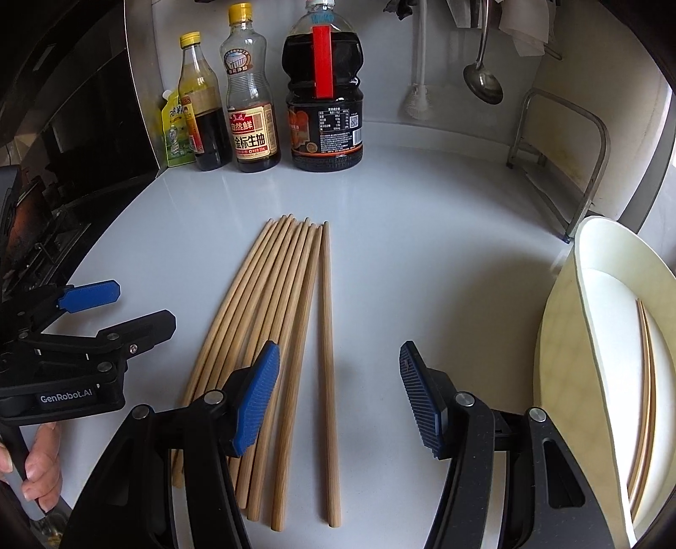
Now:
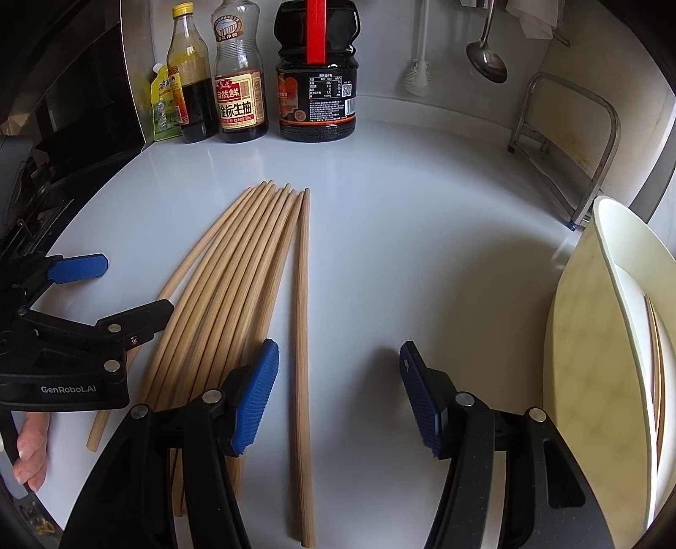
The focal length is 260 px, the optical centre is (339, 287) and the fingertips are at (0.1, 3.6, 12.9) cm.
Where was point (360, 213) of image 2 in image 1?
[373, 242]
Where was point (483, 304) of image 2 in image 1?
[482, 319]
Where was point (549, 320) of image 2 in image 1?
[539, 333]
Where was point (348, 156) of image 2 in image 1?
[358, 184]
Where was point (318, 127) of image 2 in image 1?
[329, 158]
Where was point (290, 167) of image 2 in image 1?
[305, 196]
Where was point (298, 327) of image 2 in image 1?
[326, 350]
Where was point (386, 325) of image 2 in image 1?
[398, 340]
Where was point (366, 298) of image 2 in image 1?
[381, 319]
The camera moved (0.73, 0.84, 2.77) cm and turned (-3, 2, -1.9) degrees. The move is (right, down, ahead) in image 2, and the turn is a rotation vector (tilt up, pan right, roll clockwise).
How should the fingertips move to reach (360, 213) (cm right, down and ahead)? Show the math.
Same point in image 1: (373, 242)
Lens distortion: too large to triangulate
Estimated depth ≈ 19.6 cm
Right of the camera ≈ 1.6 cm
Down from the camera ≈ -5.8 cm
From the fingertips = (right, down, depth) - fingertips = (1.6, -5.8, 19.6) - (0.1, 3.6, 12.9) = (1.5, -9.4, 6.7) cm
Is that point where the fingertips would close? no
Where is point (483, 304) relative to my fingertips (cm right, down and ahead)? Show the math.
Same point in image 1: (482, 319)
Lens distortion: too large to triangulate
Estimated depth ≈ 14.7 cm
Right of the camera ≈ 9.1 cm
Down from the camera ≈ 1.1 cm
From the fingertips = (right, down, depth) - fingertips = (9.1, 1.1, 14.7) - (0.1, 3.6, 12.9) = (9.0, -2.5, 1.8) cm
Is that point where the fingertips would close? no
